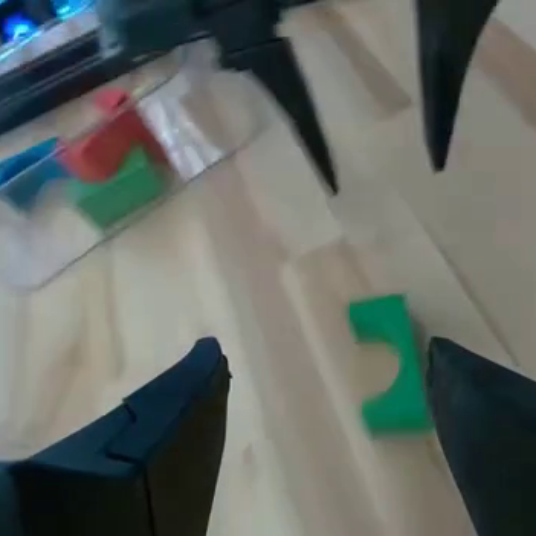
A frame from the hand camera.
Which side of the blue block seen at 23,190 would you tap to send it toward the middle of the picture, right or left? left
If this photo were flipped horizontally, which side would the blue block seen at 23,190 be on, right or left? right
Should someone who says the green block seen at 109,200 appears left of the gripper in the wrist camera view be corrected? no
